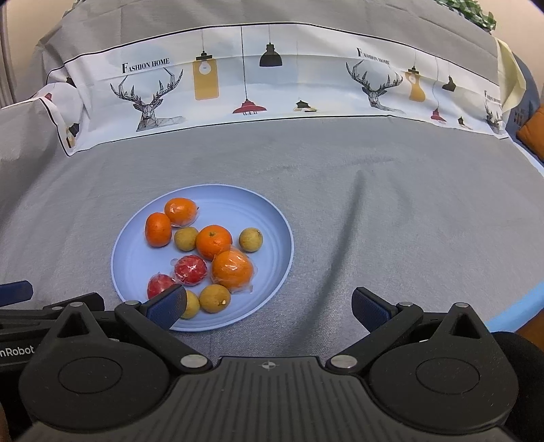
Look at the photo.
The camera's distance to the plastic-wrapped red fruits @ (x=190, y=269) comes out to 9.2 inches.
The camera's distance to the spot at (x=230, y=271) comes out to 8.9 inches.
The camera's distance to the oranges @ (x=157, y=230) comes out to 10.4 inches.
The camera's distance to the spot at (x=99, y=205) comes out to 13.2 inches.
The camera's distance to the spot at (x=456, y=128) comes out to 24.9 inches.
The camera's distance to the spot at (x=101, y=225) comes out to 12.0 inches.
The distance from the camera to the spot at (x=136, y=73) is 19.5 inches.
